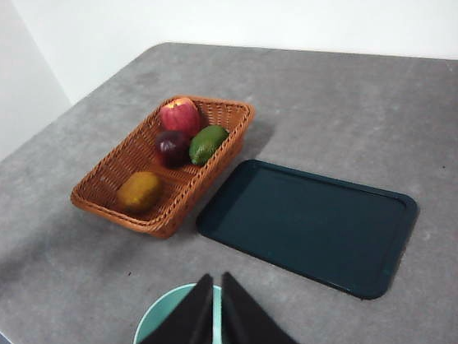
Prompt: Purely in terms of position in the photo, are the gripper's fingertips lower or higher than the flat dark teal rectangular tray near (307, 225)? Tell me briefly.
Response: The gripper's fingertips are lower in the photo.

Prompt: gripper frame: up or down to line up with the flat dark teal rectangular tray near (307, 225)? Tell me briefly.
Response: It's down.

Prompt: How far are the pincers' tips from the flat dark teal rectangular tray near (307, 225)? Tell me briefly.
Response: approx 15.6 in

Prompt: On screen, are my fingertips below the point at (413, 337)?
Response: No.

